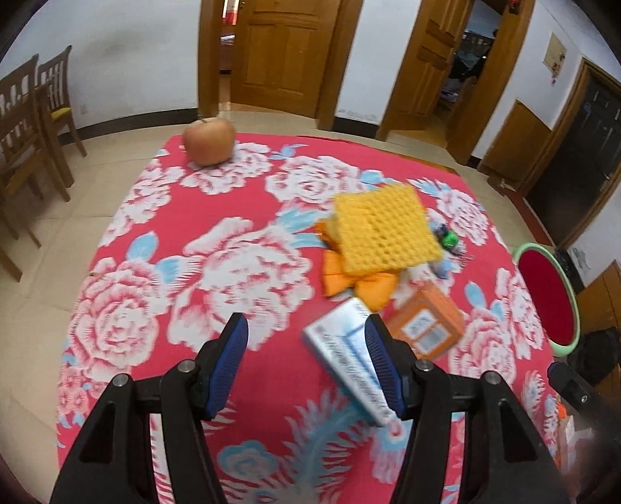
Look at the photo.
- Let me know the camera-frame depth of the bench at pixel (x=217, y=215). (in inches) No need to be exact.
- 9in.
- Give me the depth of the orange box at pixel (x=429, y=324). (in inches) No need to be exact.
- Maybe 6in.
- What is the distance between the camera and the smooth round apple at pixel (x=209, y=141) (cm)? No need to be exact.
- That's 25cm.
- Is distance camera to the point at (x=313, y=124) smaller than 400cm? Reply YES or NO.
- YES
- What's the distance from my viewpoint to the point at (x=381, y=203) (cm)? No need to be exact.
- Approximately 20cm.
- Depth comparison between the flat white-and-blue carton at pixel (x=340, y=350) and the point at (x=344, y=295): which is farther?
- The point at (x=344, y=295) is farther.
